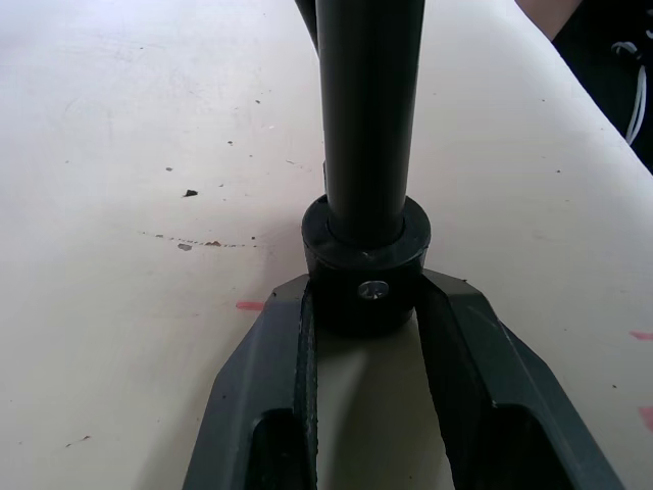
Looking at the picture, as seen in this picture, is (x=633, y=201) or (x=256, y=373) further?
(x=633, y=201)

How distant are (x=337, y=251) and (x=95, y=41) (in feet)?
0.64

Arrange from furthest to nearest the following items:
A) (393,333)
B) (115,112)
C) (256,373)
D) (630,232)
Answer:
(115,112), (630,232), (393,333), (256,373)

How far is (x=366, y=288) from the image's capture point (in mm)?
81

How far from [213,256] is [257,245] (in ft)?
0.04

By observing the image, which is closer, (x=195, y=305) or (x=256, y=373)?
(x=256, y=373)

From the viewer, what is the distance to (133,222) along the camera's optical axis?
0.12 m

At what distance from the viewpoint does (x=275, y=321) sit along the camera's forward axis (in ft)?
0.24

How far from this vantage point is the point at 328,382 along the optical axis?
0.09 meters

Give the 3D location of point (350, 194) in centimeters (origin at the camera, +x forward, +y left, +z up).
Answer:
(7.4, -0.4, 0.9)

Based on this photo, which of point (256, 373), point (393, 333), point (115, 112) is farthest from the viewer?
point (115, 112)

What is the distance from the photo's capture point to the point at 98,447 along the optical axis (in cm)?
8.3

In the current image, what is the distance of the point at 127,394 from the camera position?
0.295 feet

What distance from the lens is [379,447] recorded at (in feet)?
0.27

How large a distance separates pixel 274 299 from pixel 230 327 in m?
0.03

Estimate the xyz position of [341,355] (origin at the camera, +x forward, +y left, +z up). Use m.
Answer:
(0.096, -0.003, -0.026)

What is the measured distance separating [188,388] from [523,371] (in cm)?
6.9

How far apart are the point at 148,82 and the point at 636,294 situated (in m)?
0.20

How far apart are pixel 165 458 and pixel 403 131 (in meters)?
0.08

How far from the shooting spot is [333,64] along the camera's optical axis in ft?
0.20

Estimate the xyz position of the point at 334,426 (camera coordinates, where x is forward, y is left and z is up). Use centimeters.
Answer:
(8.6, -0.1, -3.9)

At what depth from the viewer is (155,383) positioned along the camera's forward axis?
3.61 inches

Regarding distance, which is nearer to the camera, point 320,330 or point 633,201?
point 320,330
